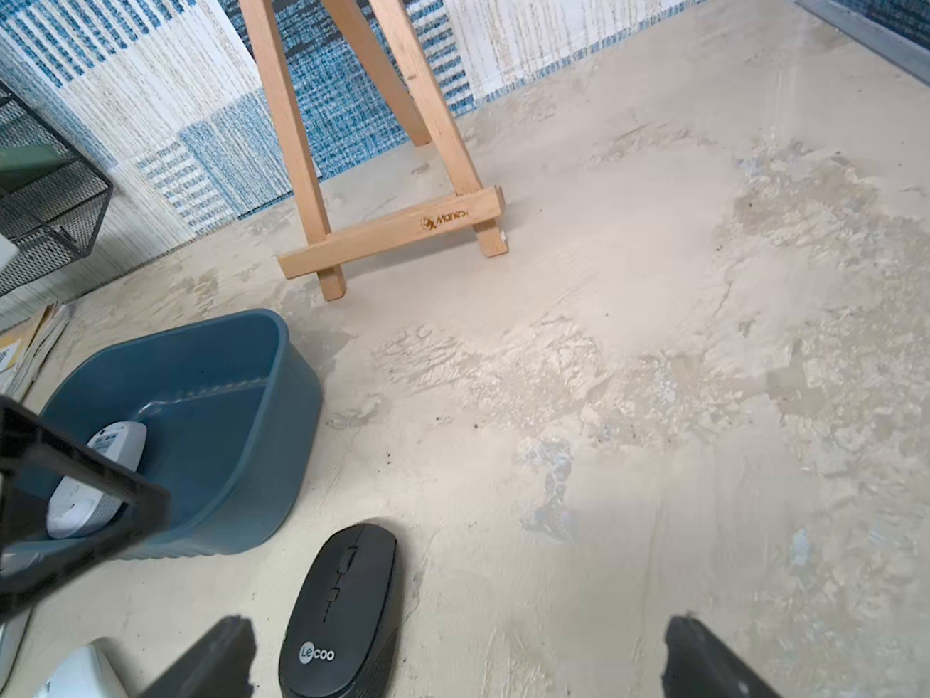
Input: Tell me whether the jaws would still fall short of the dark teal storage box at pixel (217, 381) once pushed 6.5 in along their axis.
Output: Yes
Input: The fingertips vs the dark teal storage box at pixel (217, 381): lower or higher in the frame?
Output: Lower
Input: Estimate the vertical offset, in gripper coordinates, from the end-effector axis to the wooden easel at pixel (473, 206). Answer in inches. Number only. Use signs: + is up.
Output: 1.3
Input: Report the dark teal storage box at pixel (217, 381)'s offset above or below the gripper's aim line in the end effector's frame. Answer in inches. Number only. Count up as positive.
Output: -4.2
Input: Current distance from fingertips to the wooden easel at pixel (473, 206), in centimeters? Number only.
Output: 30.8
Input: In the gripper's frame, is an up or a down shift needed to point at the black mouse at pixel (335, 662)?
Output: down
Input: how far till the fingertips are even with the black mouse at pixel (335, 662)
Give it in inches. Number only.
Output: 3.5
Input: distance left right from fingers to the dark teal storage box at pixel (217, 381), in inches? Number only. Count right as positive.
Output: -8.5
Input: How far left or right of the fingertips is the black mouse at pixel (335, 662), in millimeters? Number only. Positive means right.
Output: -62
